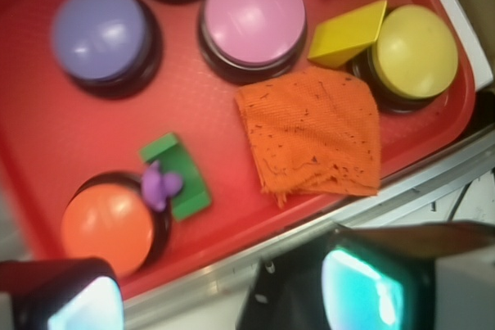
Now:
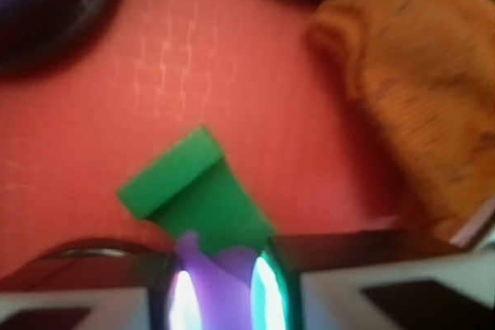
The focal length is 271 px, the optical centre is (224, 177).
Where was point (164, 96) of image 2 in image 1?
[165, 117]
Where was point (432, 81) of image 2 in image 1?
[283, 128]
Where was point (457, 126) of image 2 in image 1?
[295, 152]
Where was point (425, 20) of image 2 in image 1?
[277, 101]
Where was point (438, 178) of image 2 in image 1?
[267, 171]
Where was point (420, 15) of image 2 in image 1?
[276, 99]
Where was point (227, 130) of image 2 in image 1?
[189, 136]
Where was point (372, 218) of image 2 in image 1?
[256, 192]
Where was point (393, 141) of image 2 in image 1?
[252, 152]
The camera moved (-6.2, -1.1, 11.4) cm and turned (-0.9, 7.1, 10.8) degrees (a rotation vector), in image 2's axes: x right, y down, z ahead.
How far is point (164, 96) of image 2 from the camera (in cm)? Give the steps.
Same point in image 1: (165, 117)
Lens distortion: small
With the camera's turn undone = (165, 117) rotated by (0.9, -7.1, -10.8) degrees = (117, 126)
Disparity in x = 117 - 164 = -47 px
Pixels from centre = 117 - 224 = -107 px
Depth = (focal length * move right - pixels from centre * move ahead) / disparity = (271 * (-6.2) - (-107) * 11.4) / (-47) = (-1680.2 - (-1219.8)) / (-47) = -460.4 / (-47) = 9.8 cm
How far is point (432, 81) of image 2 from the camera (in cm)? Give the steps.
Same point in image 1: (283, 128)
Lens distortion: too large to triangulate
Depth ≈ 8.8 cm
